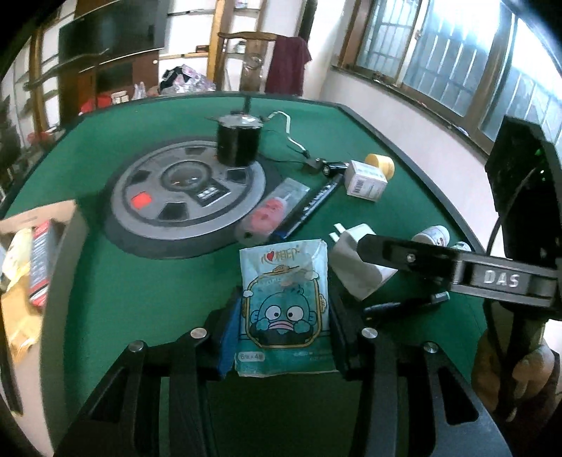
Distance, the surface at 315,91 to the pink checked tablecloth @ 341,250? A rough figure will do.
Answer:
no pink checked tablecloth visible
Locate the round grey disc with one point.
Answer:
186,197
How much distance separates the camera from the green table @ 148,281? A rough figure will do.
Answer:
144 mm
